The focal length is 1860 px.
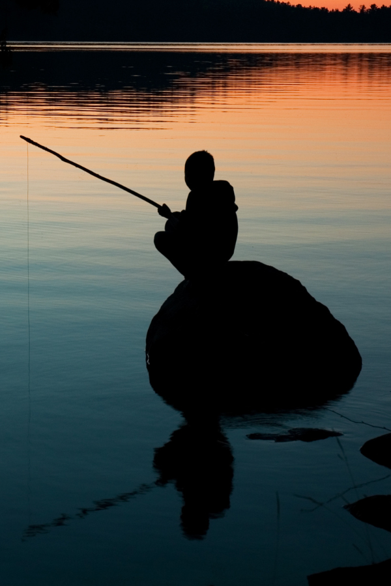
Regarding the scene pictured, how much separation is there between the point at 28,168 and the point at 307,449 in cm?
2653

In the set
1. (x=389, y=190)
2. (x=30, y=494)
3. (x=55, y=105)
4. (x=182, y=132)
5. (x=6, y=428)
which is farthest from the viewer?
(x=55, y=105)

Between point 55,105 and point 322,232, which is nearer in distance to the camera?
point 322,232

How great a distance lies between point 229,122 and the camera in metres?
55.3

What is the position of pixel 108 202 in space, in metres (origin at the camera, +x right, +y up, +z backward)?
(-1.41, 1.46, -30.12)

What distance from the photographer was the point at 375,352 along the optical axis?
15.8 m

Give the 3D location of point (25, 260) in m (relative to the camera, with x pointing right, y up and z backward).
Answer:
(-2.03, 0.39, -22.19)

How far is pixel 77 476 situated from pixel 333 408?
2.93m

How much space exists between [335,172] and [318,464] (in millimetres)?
24745

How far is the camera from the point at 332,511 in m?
10.2

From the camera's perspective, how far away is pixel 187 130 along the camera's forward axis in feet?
164

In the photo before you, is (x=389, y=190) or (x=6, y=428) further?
(x=389, y=190)

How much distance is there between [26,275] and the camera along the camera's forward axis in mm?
20797

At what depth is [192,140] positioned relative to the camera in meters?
45.1

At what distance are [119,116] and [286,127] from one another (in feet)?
26.3

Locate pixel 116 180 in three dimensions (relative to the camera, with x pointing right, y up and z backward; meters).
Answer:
(-1.38, 1.97, -32.62)

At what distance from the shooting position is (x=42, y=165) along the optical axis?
128ft

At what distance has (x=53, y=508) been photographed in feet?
33.6

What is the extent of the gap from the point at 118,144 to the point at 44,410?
31.1 metres

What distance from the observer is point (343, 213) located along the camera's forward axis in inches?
1102

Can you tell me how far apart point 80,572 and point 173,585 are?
501 mm

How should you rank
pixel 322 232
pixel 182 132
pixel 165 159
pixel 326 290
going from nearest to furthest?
pixel 326 290 → pixel 322 232 → pixel 165 159 → pixel 182 132

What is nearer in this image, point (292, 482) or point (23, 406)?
point (292, 482)
